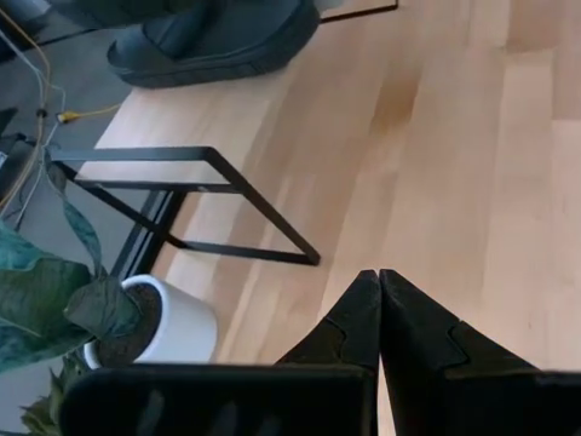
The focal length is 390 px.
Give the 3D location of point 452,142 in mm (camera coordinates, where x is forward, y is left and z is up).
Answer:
(394, -169, 79)

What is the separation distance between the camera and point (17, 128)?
3048 millimetres

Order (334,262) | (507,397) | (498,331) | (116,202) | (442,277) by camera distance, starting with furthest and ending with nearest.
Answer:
(116,202) > (334,262) > (442,277) > (498,331) > (507,397)

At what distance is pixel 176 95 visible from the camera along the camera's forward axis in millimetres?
389

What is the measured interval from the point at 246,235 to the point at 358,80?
250 millimetres

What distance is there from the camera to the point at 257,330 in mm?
392

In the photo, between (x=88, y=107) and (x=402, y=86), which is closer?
(x=402, y=86)

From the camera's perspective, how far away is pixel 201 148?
27.0 centimetres

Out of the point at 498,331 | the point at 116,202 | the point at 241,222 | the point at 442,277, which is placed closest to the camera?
the point at 498,331

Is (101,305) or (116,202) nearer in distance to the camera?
(101,305)

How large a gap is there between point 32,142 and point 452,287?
3.175m

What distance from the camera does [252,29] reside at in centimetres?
33.4

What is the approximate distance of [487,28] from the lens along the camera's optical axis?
17.82 inches

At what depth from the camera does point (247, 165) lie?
296 mm

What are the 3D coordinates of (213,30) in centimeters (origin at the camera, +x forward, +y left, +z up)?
(37.0, 7.0, 17.2)

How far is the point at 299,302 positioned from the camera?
38.5 cm

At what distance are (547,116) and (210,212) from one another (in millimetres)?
395

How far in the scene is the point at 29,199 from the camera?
2.428m

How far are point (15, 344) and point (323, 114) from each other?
38.8 centimetres

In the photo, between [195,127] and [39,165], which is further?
[39,165]

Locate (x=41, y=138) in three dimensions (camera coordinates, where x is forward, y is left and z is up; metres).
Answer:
(2.789, 1.648, 0.528)

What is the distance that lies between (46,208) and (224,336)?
7.470 feet

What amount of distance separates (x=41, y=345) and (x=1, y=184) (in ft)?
9.196
